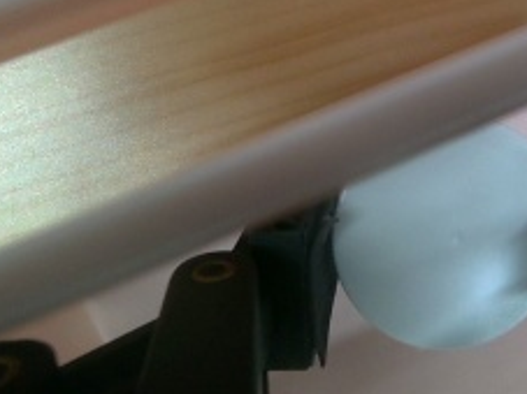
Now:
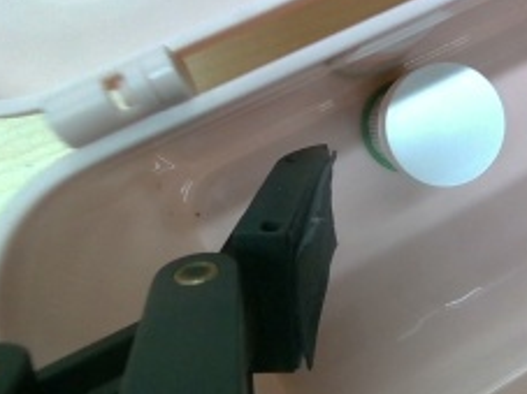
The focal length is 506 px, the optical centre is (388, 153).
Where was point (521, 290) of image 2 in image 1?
out of view
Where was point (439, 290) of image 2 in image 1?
[431, 384]
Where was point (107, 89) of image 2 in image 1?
moved
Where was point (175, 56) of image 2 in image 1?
moved
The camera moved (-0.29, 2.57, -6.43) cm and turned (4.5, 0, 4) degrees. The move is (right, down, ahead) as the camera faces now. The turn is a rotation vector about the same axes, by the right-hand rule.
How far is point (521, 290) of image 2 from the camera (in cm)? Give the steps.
Match in image 1: out of view, so can't triangulate
Depth ≈ 22.9 cm
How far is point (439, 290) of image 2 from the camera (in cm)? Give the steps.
Match in image 1: (431, 384)
Lens distortion: small
Without the rotation = (431, 384) rotated by (-4.5, 0, -4) degrees = (451, 430)
Shift in y = 430 − 290 = 140 px
Pixels from centre = 430 − 153 = 277 px
Depth = (focal length × move down − pixels from centre × move ahead) ÷ shift = (506 × 2.57 − 277 × (-6.43)) ÷ 140 = (1300.42 − (-1781.11)) ÷ 140 = 3081.53 ÷ 140 = 22.0 cm
